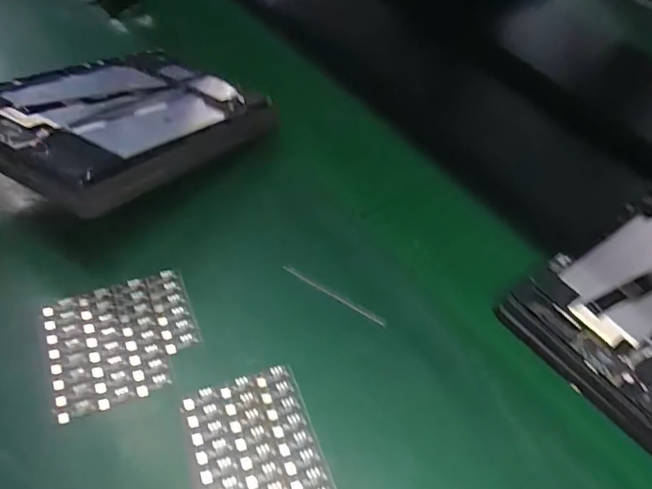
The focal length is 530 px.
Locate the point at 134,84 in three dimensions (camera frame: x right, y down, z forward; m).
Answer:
(-0.185, -0.154, 0.504)

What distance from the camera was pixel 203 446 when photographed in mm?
337

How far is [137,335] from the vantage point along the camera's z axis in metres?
0.38

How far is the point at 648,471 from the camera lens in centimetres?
35.9

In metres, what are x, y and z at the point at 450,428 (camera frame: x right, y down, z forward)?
(0.090, 0.134, 0.389)

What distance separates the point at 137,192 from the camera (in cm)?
37.9

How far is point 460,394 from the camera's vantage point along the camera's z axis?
398 millimetres

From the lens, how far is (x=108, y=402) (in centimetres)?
34.9

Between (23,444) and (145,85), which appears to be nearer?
(23,444)

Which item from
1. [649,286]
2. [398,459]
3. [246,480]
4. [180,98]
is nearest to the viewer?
[246,480]

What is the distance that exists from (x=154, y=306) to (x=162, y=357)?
0.146 ft

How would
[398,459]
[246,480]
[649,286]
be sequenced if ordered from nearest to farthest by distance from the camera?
[246,480] → [398,459] → [649,286]

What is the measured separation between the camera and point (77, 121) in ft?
1.36

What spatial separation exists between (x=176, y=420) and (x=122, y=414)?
37mm

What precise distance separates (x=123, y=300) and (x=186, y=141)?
0.14 m

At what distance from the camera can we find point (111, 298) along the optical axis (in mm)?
403

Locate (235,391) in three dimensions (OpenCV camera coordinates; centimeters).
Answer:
(-6.3, 10.2, 36.3)

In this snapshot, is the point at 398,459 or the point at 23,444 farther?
the point at 398,459

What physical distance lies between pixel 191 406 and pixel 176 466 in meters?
0.04

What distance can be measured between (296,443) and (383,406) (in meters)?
0.08

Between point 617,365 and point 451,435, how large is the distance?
0.13 metres

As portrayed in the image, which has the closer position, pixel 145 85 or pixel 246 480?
pixel 246 480

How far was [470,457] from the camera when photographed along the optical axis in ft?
1.25
